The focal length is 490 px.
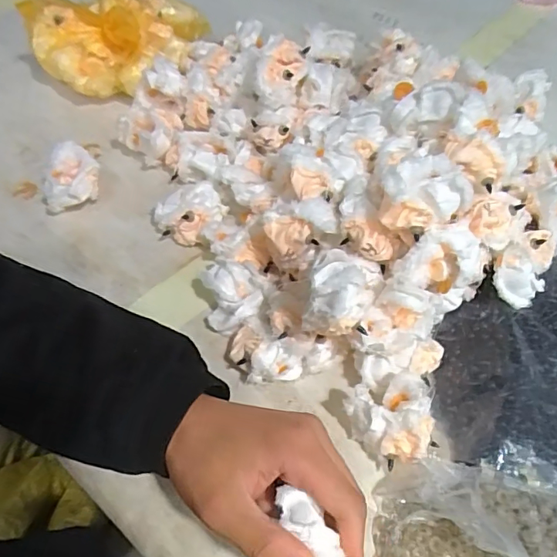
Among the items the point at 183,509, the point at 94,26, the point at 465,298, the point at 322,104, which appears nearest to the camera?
the point at 183,509

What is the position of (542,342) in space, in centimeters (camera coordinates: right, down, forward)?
(19.5, 4.8, 33.8)

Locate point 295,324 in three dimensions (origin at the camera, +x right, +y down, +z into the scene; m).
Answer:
(0.013, 0.033, 0.341)

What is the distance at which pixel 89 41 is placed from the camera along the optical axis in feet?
1.645

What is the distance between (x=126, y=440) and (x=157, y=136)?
0.270 metres

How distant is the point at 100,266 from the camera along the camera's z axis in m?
0.420

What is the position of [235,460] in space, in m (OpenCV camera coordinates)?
(-0.022, 0.097, 0.258)

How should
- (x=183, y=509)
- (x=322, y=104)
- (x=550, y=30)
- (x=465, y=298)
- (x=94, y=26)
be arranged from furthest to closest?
1. (x=550, y=30)
2. (x=94, y=26)
3. (x=322, y=104)
4. (x=465, y=298)
5. (x=183, y=509)

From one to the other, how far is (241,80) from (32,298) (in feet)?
0.957

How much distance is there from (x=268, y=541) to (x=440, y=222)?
22.6 centimetres

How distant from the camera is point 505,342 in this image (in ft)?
1.142

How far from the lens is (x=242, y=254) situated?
41.0 cm

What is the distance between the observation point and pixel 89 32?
49.9 centimetres

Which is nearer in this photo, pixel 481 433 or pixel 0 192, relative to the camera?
pixel 481 433

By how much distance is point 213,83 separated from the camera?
19.71 inches

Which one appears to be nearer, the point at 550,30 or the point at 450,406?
the point at 450,406

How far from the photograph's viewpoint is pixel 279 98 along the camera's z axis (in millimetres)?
438

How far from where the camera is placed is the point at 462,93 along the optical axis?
1.151 feet

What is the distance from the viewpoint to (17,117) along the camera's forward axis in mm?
517

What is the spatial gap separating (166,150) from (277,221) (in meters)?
0.156

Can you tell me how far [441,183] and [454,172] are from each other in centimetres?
1.1

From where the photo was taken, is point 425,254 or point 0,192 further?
point 0,192

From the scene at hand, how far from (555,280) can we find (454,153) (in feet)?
0.427
